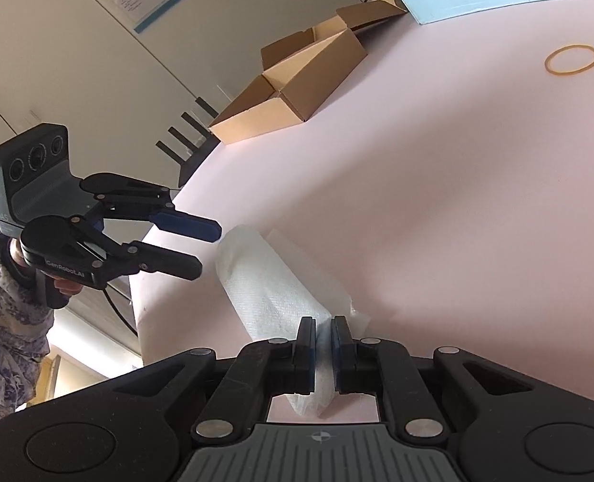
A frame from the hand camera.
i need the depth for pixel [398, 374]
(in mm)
79 millimetres.

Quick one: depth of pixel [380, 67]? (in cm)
38.6 centimetres.

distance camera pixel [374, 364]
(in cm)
9.7 centimetres.

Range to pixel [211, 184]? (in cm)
53.5 centimetres.

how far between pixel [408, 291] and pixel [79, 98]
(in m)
1.683 metres.

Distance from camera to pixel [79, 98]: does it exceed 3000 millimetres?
No.

